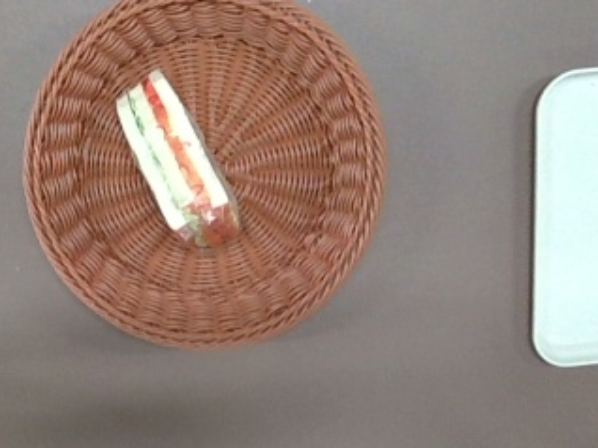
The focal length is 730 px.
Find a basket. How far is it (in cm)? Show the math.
Location: (275, 93)
Edges: (25, 162), (382, 162)
Apparent span = 382 - 25 = 357 px
Physical span: about 28.8 cm
Distance = focal length * physical span / apparent span = 730 * 28.8 / 357 = 58.9 cm
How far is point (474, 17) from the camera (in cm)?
61.2
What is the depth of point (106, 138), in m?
0.626
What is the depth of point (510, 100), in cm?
62.9
